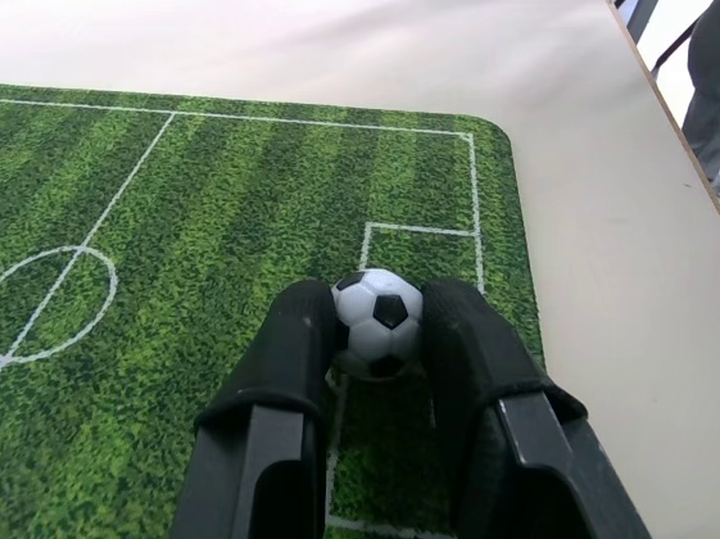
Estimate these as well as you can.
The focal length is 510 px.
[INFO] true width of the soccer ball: 1.5 centimeters.
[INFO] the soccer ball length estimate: 2.1 centimeters.
